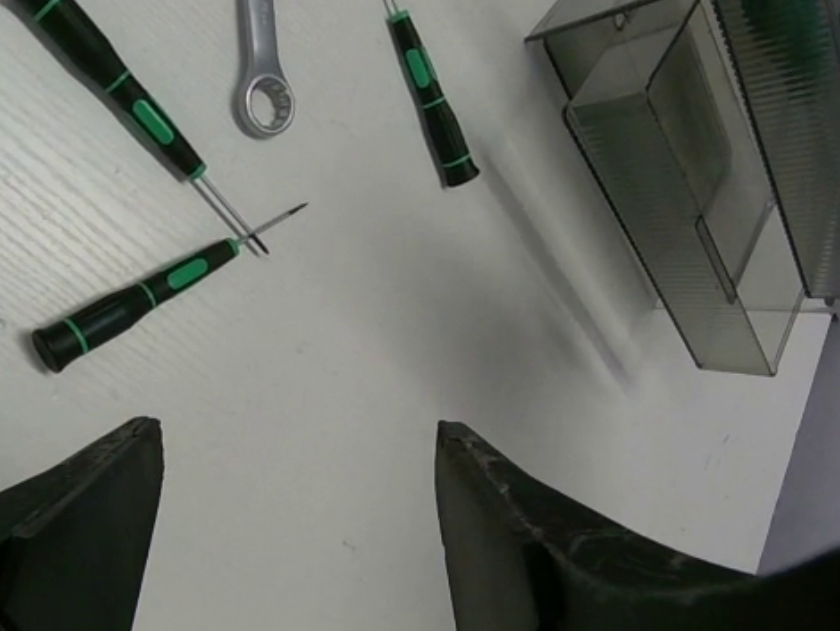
If an object sitting exactly at the photo's centre swapped places with the green-handled screwdriver at [74, 336], which way would the green-handled screwdriver at [74, 336] move, left or right?
right

Seen from the camera, in which direction would pushing the green-handled screwdriver at [74, 336] sideways never bring it nearer to the silver wrench at [265, 77]: right or left?
left

Which image half, right or left, should the arm drop a lid in so it shares a side with the silver wrench at [265, 77]?
left

